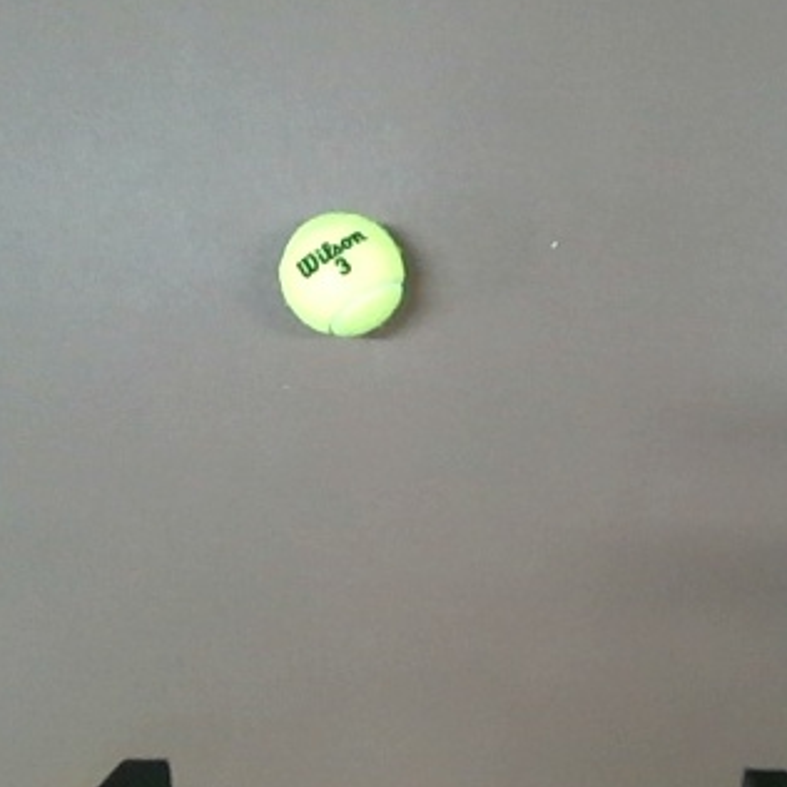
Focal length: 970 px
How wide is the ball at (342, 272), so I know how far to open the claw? A gripper closing on the ball at (342, 272) needs an opening of about 2.7 inches.
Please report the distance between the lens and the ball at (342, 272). The ball at (342, 272) lies at roughly 20.5 inches from the camera.
